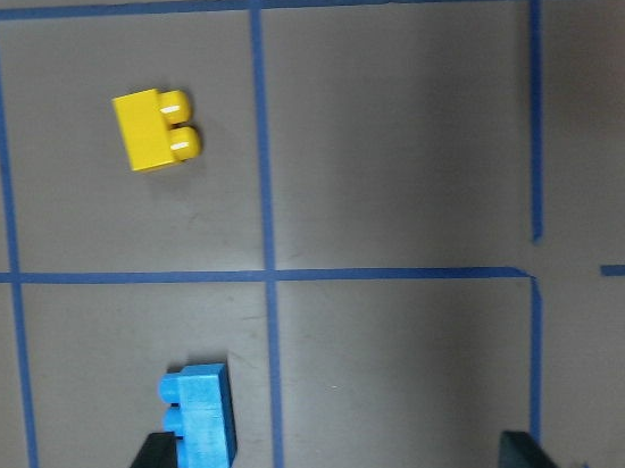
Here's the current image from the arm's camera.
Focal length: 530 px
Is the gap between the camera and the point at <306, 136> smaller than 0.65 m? yes
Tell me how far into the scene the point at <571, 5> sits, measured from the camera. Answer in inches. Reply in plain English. The estimated depth of the point at <571, 5> from the camera is 17.7 in.
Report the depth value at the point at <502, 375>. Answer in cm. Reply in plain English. The estimated depth of the point at <502, 375> from the camera is 47.6 cm.
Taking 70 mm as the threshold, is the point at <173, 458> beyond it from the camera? yes
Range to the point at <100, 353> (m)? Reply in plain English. From the viewpoint of this photo, the point at <100, 353> is 0.483 m away.
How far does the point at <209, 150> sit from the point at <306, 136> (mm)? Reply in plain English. The point at <306, 136> and the point at <209, 150> are 86 mm apart.
